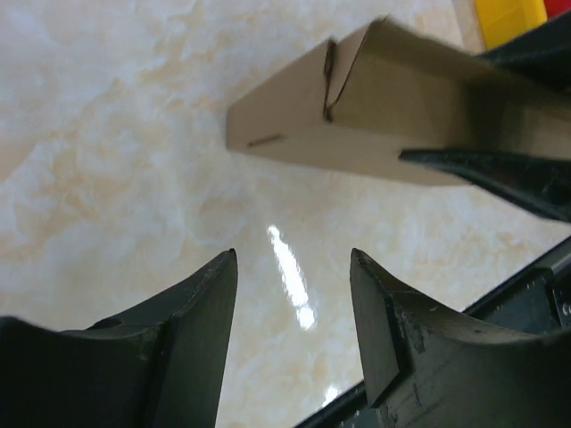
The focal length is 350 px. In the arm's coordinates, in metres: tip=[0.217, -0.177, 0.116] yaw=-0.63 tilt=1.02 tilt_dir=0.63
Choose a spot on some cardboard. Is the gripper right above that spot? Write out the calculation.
Cardboard: at (379, 93)
Where the gripper would land: (227, 251)
Error right in the picture ≈ 0.019 m
Error up in the picture ≈ 0.064 m
Picture right, in the arm's axes = (cos(yaw), sin(yaw)) = (cos(-0.63), sin(-0.63)) = (0.808, -0.589)
Picture up, in the arm's axes = (-sin(yaw), cos(yaw)) = (0.589, 0.808)
Move = error right * picture right + error up * picture up = 0.019 * (0.808, -0.589) + 0.064 * (0.589, 0.808) = (0.053, 0.041) m
New position = tip + move = (0.217, -0.177) + (0.053, 0.041) = (0.270, -0.136) m
Distance to move = sqrt(0.053^2 + 0.041^2) = 0.067 m
Lined up (within 0.02 m)? 0.067 >= 0.02, so no
